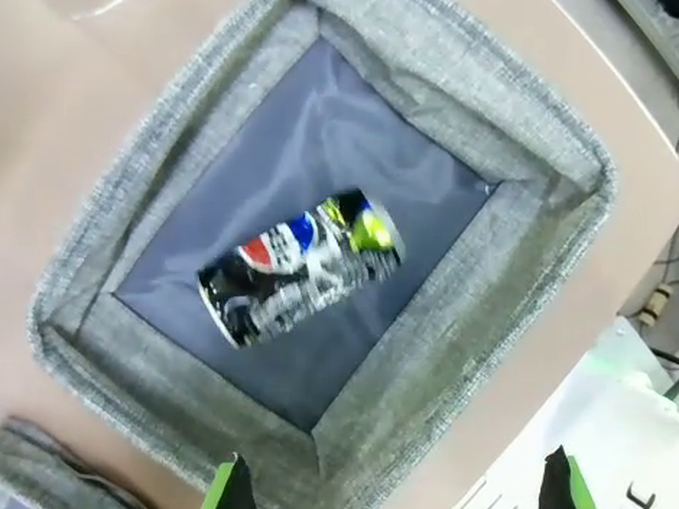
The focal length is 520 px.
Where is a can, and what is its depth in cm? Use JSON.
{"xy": [308, 262], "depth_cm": 28.8}
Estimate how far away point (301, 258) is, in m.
0.286
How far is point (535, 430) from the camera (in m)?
0.558
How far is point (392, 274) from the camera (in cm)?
33.8
